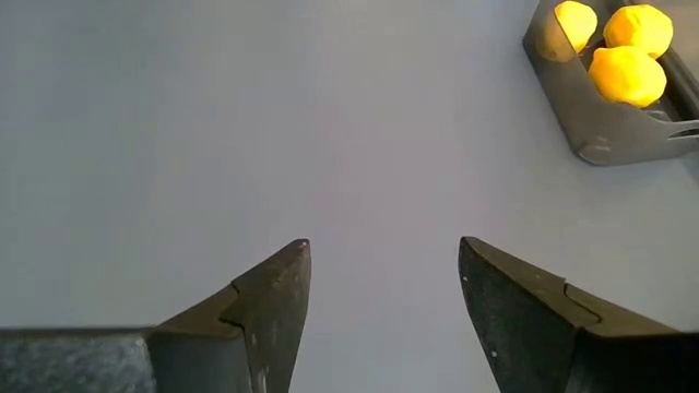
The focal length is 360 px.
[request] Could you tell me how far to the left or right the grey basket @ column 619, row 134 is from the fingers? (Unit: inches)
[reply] 8.6 inches right
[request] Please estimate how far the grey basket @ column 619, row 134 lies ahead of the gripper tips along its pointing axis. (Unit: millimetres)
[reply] approximately 203 millimetres
